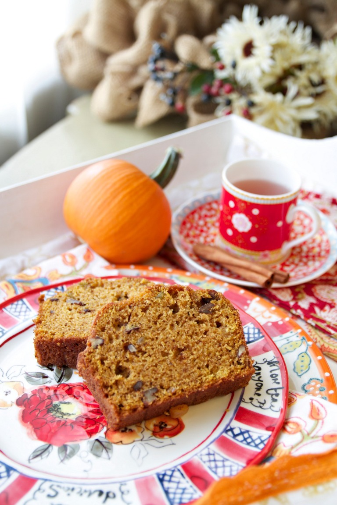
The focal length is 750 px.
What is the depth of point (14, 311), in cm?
51.3
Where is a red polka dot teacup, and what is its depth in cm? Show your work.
Pixel: (261, 210)
Edge pixels: (253, 158), (270, 262)
Span in pixels = sqrt((270 - 253)**2 + (262 - 158)**2) = 105 px
Actual span ~ 8.1 cm
Distance = focal length * actual span / span in pixels = 750 * 8.1 / 105 = 57.9 cm
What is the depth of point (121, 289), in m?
0.512
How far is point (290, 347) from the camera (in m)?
0.496
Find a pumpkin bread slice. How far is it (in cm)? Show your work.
Pixel: (163, 353)
Edge pixels: (83, 378), (242, 329)
Span in pixels = sqrt((242 - 83)**2 + (378 - 329)**2) = 166 px
Actual span ~ 10.2 cm
Distance = focal length * actual span / span in pixels = 750 * 10.2 / 166 = 46.1 cm
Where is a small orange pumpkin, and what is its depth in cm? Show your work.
Pixel: (120, 208)
Edge pixels: (67, 223), (165, 196)
Span in pixels = sqrt((165 - 67)**2 + (223 - 196)**2) = 102 px
Actual span ~ 7.8 cm
Distance = focal length * actual span / span in pixels = 750 * 7.8 / 102 = 57.4 cm
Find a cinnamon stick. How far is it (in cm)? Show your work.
Pixel: (241, 265)
Edge pixels: (193, 247), (284, 282)
Span in pixels = sqrt((284 - 193)**2 + (282 - 247)**2) = 97 px
Actual span ~ 7.4 cm
Distance = focal length * actual span / span in pixels = 750 * 7.4 / 97 = 57.2 cm
